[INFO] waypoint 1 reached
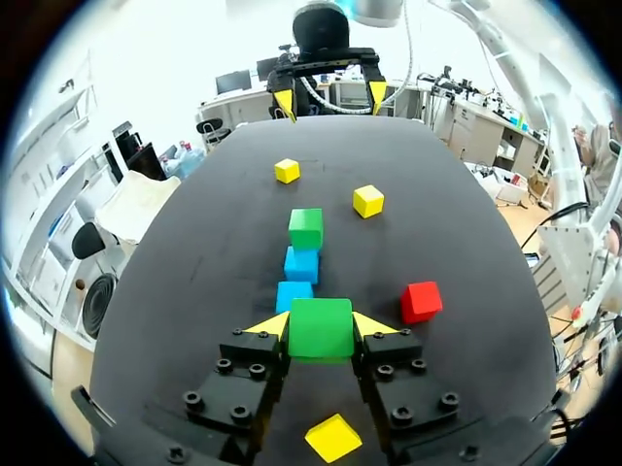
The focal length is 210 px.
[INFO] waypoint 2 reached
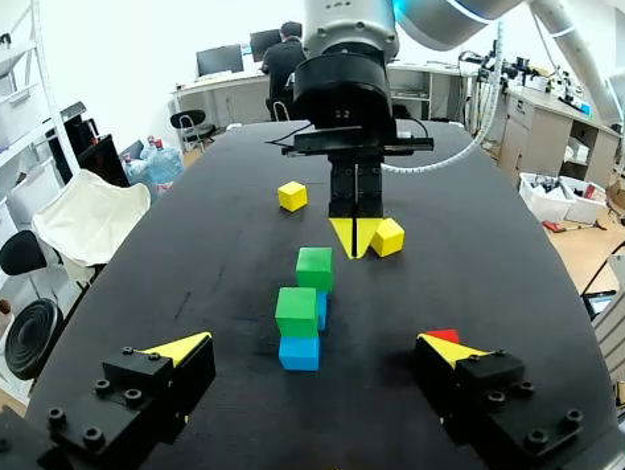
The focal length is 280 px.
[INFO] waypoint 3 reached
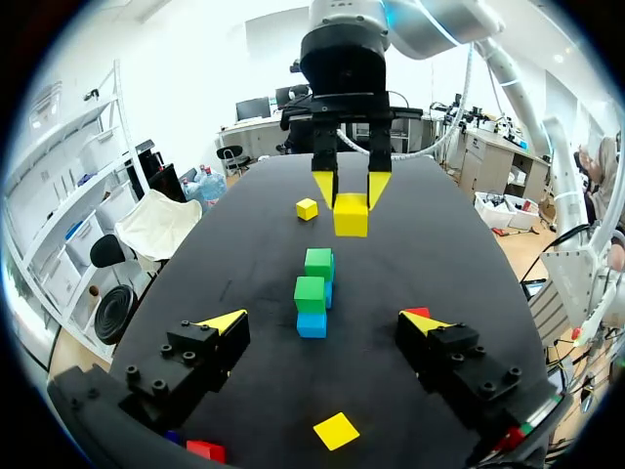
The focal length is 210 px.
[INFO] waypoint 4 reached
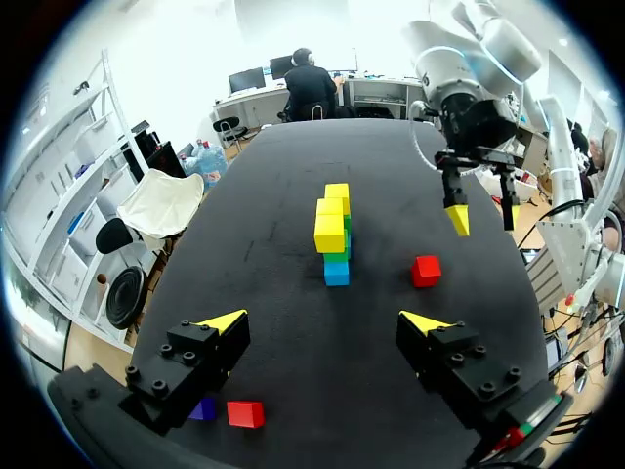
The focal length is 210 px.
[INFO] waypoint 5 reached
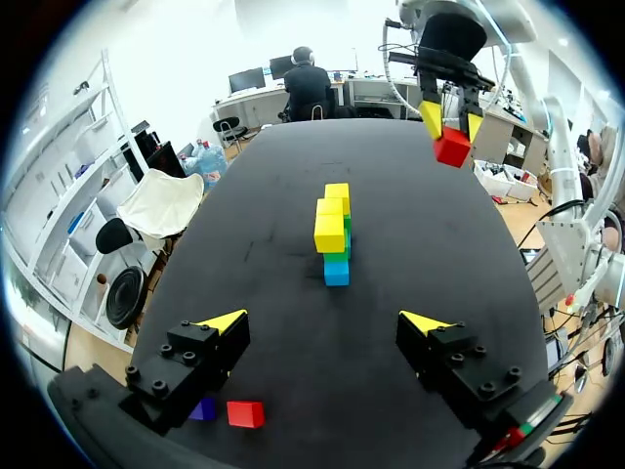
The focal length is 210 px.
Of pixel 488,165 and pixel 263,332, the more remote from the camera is pixel 488,165.
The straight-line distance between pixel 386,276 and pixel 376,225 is 94 mm.
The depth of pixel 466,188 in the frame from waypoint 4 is 379 mm.
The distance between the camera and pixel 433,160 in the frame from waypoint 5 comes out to 461 mm.
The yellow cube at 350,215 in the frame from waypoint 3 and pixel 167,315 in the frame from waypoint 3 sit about 321 mm from each other.
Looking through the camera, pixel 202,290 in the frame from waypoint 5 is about 284 mm away.
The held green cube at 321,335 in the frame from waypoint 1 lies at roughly 89 mm from the camera.
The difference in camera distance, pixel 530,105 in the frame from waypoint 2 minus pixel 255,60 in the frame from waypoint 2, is -1296 mm.
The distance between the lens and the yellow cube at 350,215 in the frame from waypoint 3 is 181 mm.
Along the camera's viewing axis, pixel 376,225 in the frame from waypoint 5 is 333 mm out.
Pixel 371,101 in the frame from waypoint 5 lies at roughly 2147 mm from the camera.
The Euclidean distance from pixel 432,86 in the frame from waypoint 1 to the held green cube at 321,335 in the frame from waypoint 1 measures 2631 mm.
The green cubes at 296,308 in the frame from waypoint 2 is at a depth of 211 mm.
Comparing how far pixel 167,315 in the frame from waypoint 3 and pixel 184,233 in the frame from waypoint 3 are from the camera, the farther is pixel 184,233 in the frame from waypoint 3.
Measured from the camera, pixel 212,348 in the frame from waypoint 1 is 169 mm away.
